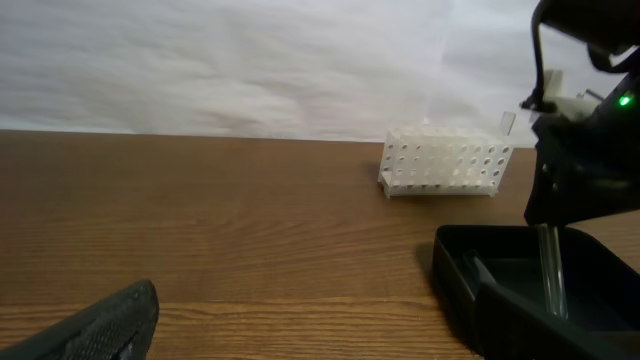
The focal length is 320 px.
**Question:** How much lateral travel brings the tool tip in line with the white perforated plastic rack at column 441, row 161? Spell it out.
**Answer:** one hundred seventy-three millimetres to the right

**Question:** The white perforated plastic rack: how far in front of the fingers, along the direction the hand points? Spell it out.
**Answer:** three hundred sixty-one millimetres

